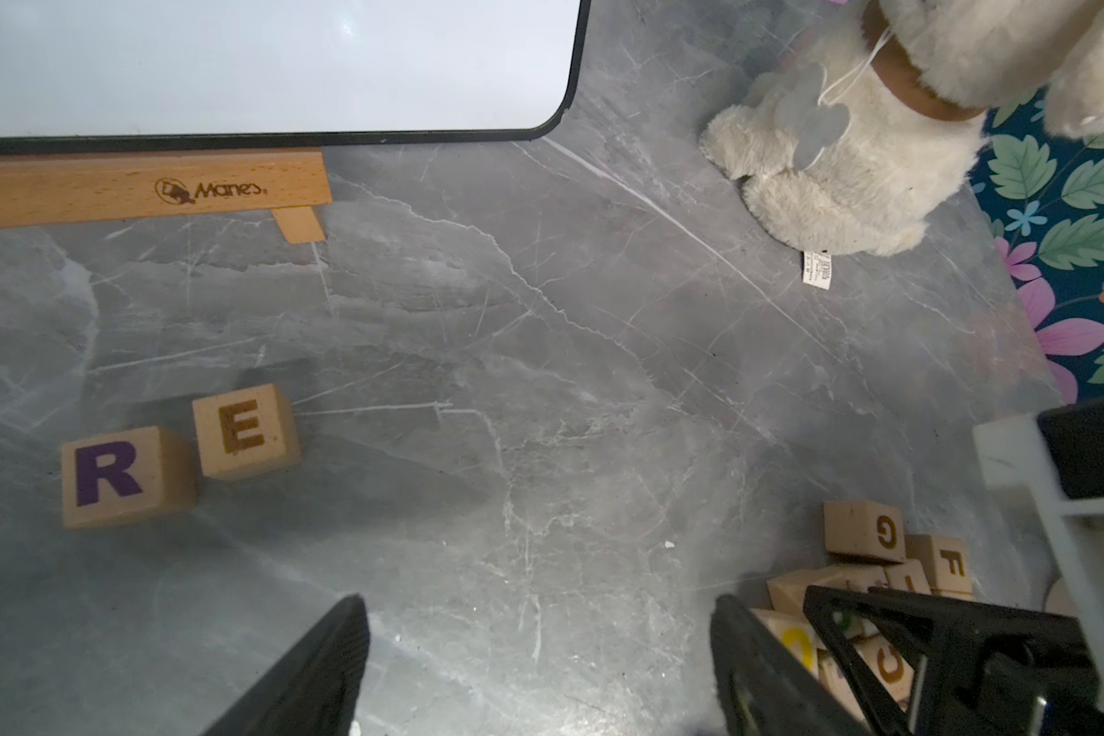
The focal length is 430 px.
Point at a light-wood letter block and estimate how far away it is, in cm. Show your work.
Position in the image: (130, 471)
Opposite edges: (119, 432), (133, 520)
Apparent span = √((133 - 119)² + (520 - 432)²) = 89 px
Actual span ≈ 3.1 cm
Distance = focal length × actual span / apparent span = 430 × 3.1 / 89 = 15.0 cm
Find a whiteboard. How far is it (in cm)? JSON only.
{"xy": [135, 66], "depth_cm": 15.4}
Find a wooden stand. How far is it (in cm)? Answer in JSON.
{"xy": [37, 178], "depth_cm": 14.9}
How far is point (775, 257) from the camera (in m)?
0.338
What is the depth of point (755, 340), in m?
0.308
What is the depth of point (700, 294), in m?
0.304
